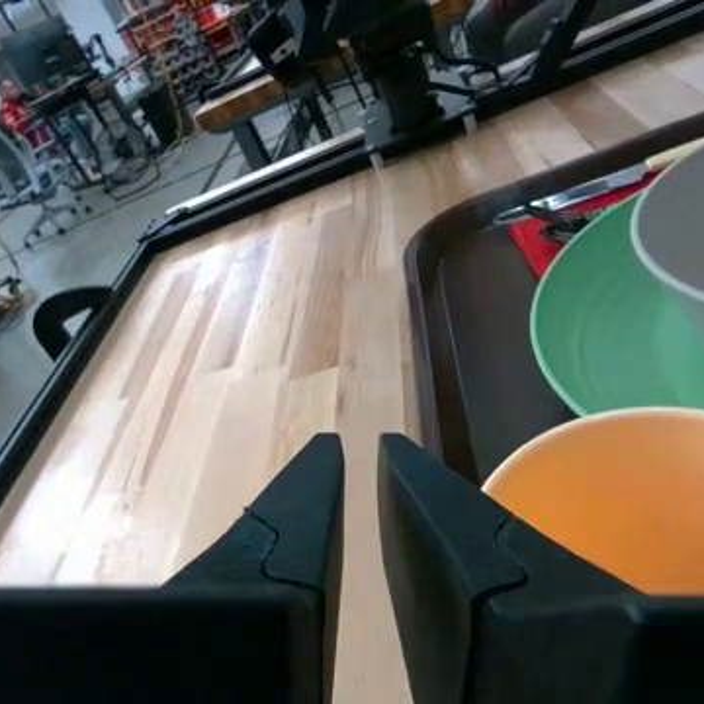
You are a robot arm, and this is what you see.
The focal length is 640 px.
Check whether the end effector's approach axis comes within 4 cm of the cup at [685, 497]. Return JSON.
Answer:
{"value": false}
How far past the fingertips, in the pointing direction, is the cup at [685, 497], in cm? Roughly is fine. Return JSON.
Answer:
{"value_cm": 6}
